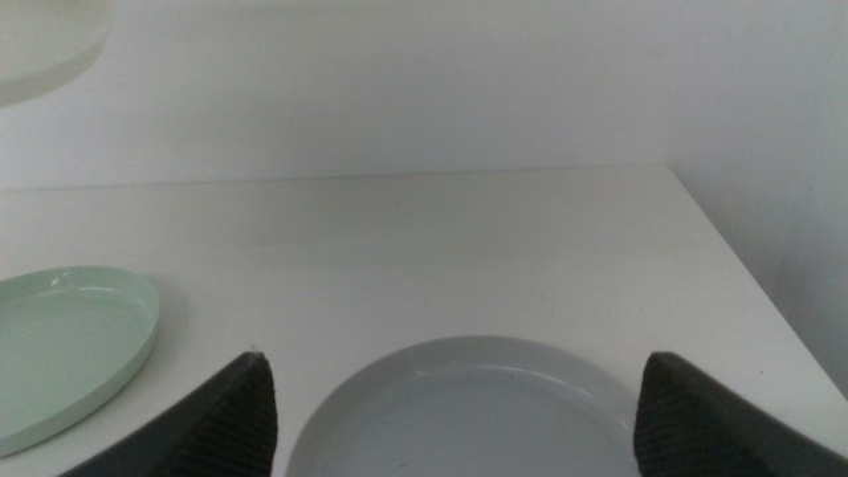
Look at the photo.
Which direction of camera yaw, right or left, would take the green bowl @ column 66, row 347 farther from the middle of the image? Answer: right
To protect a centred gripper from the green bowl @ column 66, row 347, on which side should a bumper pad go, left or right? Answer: left
